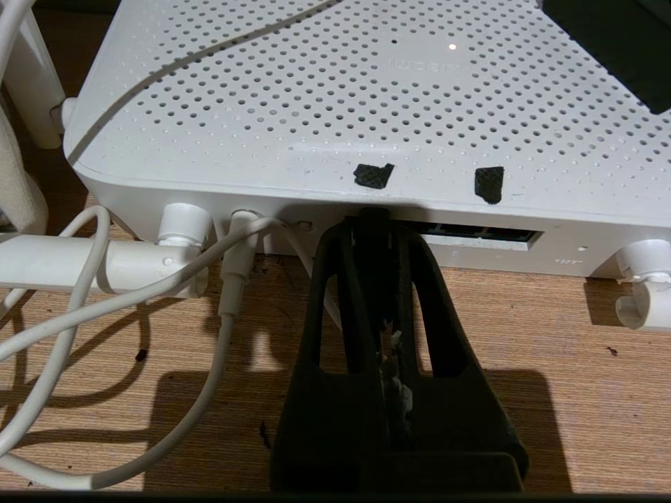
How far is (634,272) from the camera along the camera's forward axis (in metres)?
0.12

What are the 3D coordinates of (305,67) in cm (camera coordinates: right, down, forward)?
(-0.9, -5.5, 13.6)

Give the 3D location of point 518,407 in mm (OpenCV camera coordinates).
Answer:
(51, 44, 125)

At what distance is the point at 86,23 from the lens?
191 millimetres

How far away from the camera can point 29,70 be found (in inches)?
4.99

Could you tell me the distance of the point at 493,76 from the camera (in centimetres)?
13.6

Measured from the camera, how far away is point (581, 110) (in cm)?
13.0

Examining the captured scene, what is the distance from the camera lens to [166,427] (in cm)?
11.8

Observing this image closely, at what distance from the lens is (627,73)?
0.13 metres

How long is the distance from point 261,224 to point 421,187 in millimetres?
43

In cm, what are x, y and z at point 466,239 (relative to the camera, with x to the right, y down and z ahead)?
(3.8, -0.3, 13.3)

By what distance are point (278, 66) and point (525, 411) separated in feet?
0.40

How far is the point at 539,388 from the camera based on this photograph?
128 millimetres

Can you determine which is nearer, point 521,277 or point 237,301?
point 237,301

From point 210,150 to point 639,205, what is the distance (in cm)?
11.4

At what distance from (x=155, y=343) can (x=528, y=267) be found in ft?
0.38

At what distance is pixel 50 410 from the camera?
0.12 meters

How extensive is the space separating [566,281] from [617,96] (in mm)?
58

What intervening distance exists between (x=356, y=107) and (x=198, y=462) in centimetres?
10.5
